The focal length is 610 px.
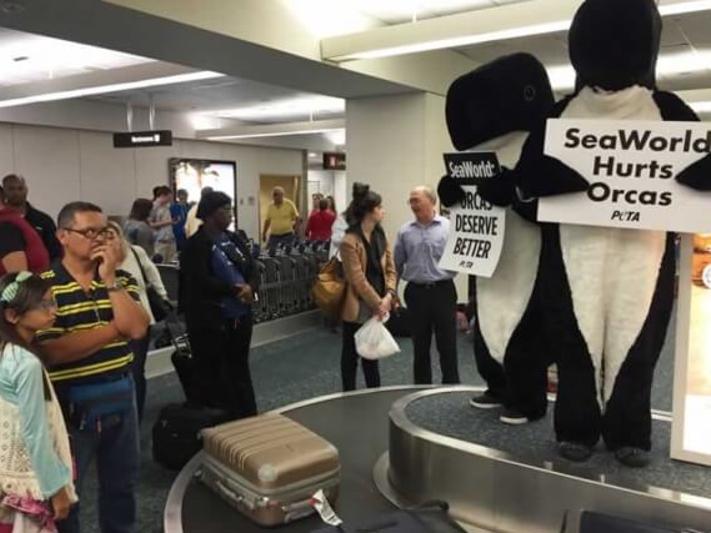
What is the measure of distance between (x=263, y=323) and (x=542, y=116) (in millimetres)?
4827

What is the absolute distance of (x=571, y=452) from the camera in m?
1.84

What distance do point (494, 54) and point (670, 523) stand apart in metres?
6.64

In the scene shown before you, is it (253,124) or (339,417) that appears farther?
(253,124)

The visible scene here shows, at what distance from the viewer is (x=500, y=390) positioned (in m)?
2.30

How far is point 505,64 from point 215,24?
2.83 meters

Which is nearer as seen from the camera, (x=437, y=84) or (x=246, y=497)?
(x=246, y=497)

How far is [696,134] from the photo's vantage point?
5.44 feet

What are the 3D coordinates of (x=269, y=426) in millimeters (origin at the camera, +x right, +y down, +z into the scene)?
(-314, 582, 2240)

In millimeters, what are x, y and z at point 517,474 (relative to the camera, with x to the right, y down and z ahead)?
(472, 606, 1785)

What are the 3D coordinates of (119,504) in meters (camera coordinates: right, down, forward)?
(-0.87, 0.88, 2.27)

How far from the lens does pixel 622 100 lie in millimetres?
1778

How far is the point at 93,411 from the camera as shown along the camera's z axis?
207cm

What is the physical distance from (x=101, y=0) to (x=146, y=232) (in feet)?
7.88

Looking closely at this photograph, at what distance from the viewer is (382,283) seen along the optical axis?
4.10 m

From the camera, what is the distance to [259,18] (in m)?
4.59

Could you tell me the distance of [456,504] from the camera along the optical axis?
1.94 m

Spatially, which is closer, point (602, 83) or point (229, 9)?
point (602, 83)

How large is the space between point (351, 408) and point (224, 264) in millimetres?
1231

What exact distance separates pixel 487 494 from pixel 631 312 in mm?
694

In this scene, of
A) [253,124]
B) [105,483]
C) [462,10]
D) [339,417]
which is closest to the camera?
[105,483]

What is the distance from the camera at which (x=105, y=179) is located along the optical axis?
38.9 feet

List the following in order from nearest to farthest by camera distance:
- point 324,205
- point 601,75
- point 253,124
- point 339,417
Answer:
point 601,75
point 339,417
point 324,205
point 253,124
